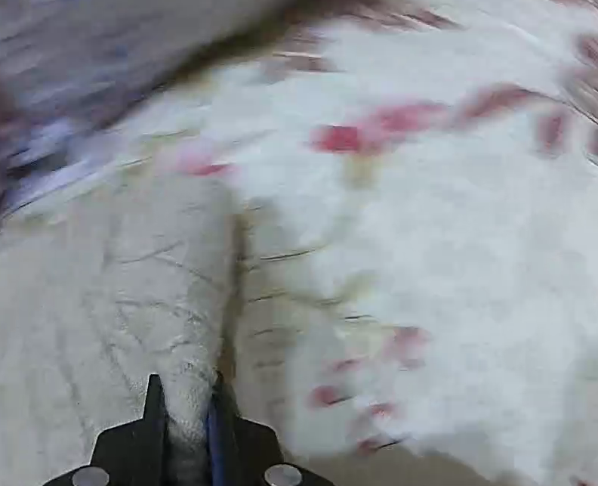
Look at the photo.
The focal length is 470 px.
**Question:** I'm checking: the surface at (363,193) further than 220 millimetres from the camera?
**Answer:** no

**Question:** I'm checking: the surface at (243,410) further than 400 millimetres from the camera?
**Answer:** no

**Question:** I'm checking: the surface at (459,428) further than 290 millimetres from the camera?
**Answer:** no

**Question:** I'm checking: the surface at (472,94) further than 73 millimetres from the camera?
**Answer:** yes

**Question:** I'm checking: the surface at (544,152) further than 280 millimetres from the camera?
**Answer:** no

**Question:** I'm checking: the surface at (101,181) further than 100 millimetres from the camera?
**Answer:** yes

